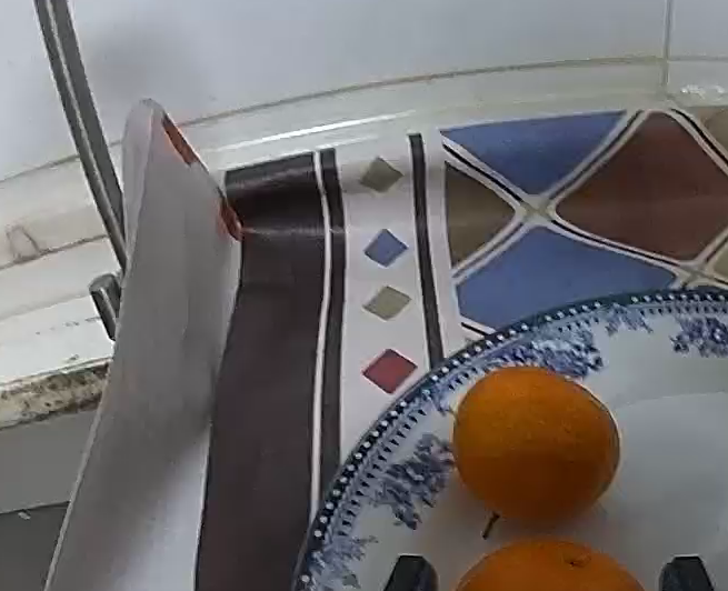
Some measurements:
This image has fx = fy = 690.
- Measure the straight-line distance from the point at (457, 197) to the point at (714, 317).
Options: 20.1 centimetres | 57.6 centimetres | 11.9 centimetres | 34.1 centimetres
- 11.9 centimetres
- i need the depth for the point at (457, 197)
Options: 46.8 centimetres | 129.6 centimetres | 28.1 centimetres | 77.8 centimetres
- 28.1 centimetres
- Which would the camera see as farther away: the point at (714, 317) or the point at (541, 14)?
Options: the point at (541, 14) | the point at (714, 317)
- the point at (541, 14)
